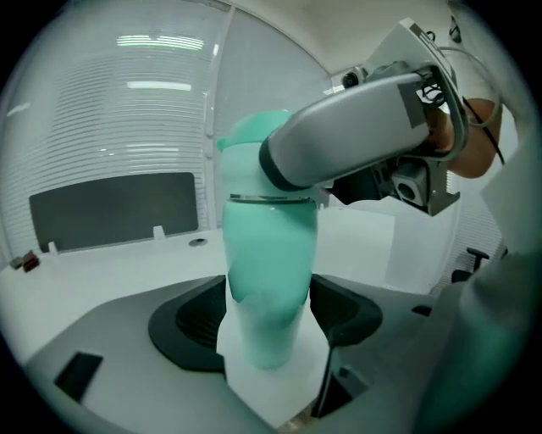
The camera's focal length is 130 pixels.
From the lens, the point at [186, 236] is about 46 centimetres away.
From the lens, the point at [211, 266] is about 30 centimetres away.
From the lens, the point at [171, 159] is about 41 centimetres away.
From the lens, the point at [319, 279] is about 7 centimetres away.
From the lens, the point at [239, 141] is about 5 centimetres away.
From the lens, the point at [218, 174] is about 55 centimetres away.
